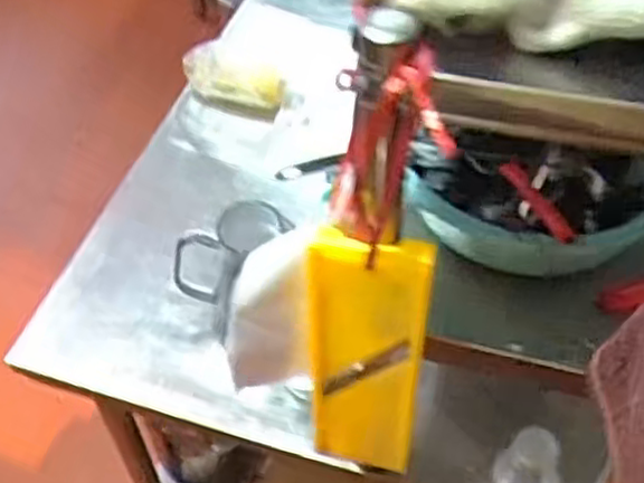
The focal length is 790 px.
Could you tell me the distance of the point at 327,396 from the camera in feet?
2.585

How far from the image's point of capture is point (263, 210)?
0.961 m

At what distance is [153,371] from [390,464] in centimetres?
34.3

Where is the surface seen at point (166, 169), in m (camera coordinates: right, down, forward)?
(-0.259, -0.120, 1.294)

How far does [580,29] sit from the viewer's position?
51.3 cm

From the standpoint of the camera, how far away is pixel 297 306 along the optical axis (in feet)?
2.343

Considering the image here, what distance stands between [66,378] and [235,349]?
1.303ft

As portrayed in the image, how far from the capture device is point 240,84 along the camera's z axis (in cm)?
133.0

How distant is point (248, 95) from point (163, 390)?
572mm

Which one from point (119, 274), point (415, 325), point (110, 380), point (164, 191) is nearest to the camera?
point (415, 325)

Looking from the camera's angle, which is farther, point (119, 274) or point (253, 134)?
point (253, 134)

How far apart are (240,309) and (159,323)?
0.420 metres

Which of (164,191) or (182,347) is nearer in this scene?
(182,347)

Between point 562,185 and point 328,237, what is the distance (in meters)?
0.283

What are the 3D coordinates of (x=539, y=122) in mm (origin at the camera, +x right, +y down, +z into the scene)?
(148, -82, 547)

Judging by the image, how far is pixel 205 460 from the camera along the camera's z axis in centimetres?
147.7

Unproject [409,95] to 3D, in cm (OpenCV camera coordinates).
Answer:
(5.7, -9.5, 51.6)

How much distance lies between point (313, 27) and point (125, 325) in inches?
36.05

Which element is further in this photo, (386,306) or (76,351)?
(76,351)

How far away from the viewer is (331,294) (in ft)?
2.201

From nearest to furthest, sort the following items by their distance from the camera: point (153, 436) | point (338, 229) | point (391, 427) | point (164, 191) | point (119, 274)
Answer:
point (338, 229) → point (391, 427) → point (119, 274) → point (164, 191) → point (153, 436)

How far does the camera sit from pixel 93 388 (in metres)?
1.027

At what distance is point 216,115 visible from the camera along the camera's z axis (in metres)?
1.436
